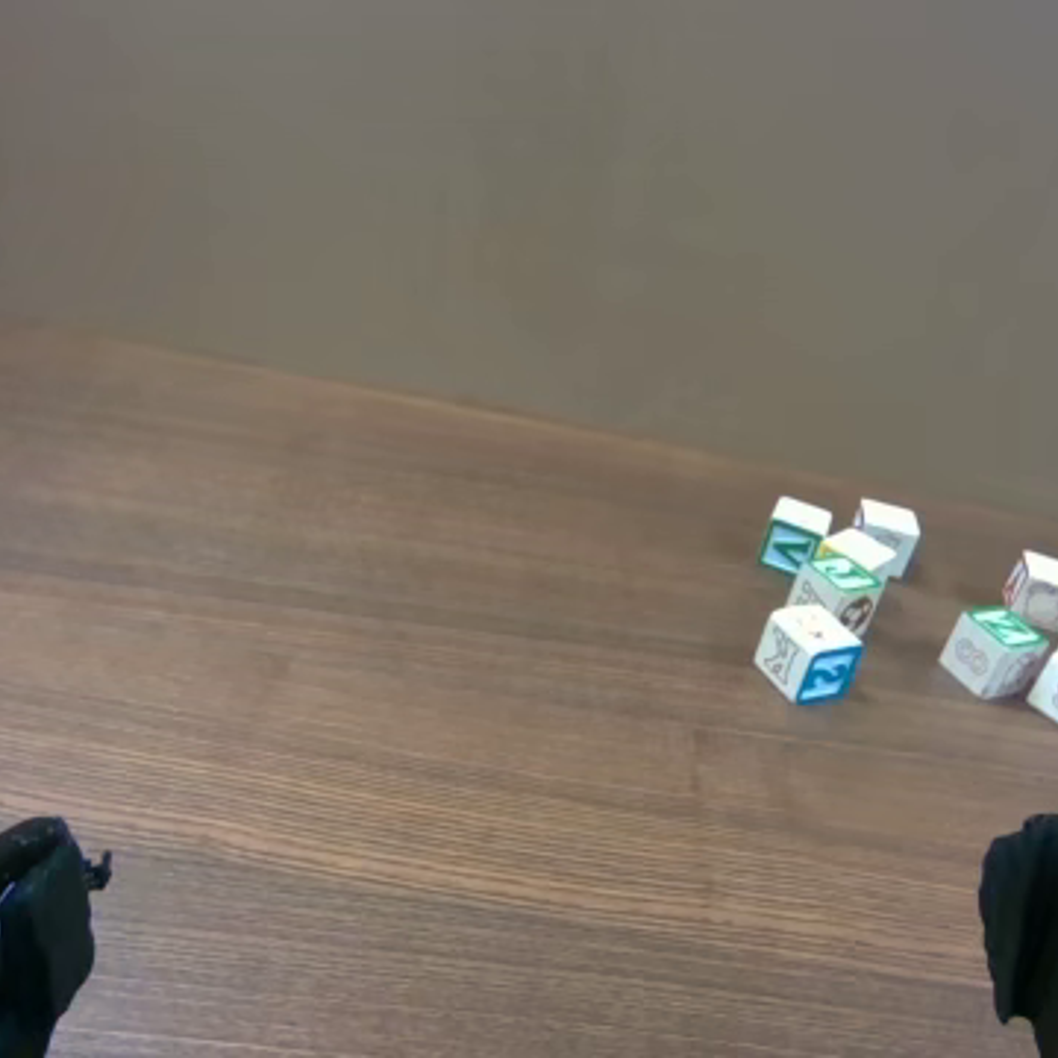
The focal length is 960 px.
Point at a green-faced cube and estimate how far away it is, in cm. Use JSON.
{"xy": [997, 645], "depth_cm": 43.6}
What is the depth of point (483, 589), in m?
0.445
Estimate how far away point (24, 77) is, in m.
0.539
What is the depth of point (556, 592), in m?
0.454
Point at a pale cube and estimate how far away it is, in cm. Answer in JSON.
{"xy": [806, 659], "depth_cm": 40.2}
